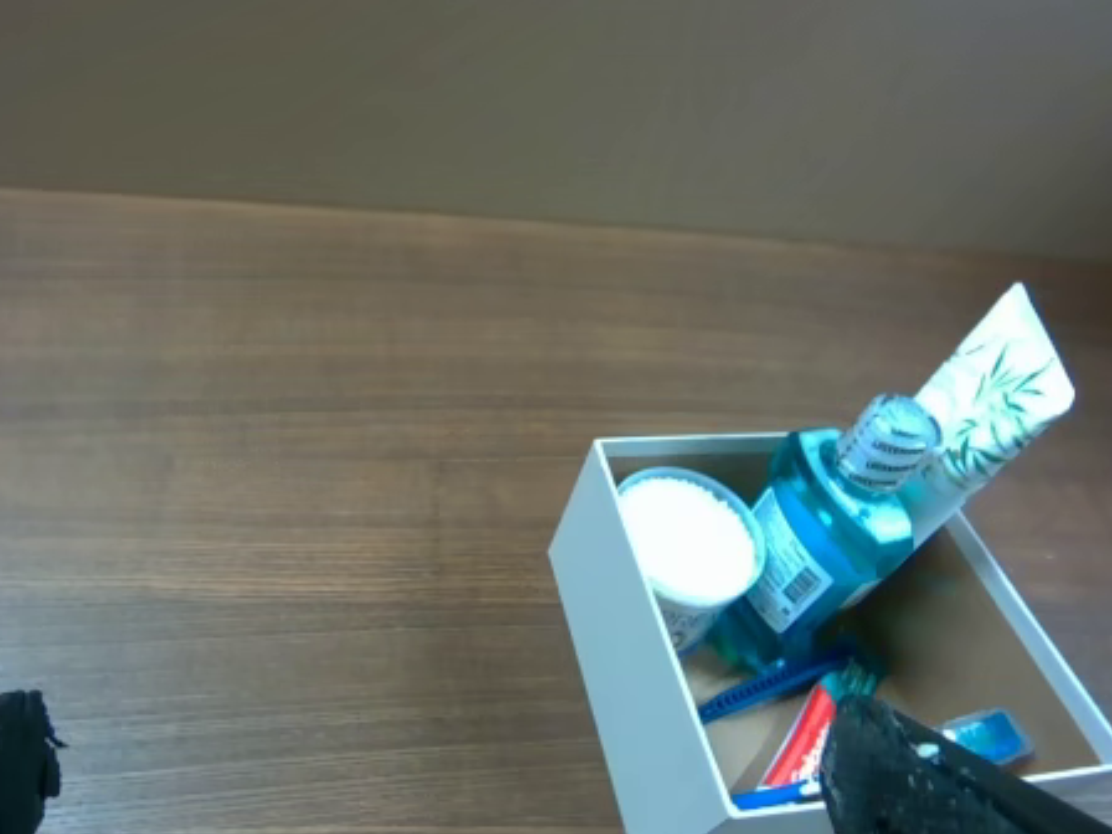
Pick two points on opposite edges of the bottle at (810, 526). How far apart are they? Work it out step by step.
Actual size ≈ 7.1 cm
Endpoints: (756, 508), (904, 559)
Size in the image = √((904 - 756)² + (559 - 508)²) = 157 px
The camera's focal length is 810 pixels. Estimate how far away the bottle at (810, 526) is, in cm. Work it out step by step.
Distance from the camera = focal length · actual size / size in the image = 810 · 7.1 / 157 = 36.6 cm
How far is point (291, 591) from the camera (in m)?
0.44
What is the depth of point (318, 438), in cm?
51.7
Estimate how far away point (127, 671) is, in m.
0.40
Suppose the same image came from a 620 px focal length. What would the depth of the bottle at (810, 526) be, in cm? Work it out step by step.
Distance from the camera = focal length · actual size / size in the image = 620 · 7.1 / 157 = 28.0 cm
